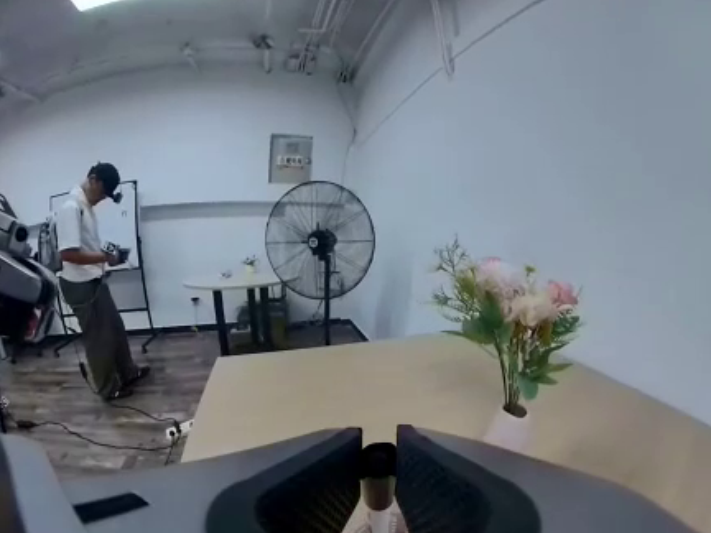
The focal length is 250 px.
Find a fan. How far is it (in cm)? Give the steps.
Location: (318, 229)
Opposite edges: (266, 231), (360, 279)
Apparent size = sqrt((360 - 266)^2 + (279 - 231)^2) = 106 px
True size: about 71.3 cm
Depth = focal length * true size / apparent size = 250 * 71.3 / 106 = 168.2 cm
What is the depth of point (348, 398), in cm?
49.6
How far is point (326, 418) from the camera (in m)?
0.429
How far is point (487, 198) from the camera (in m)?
0.974
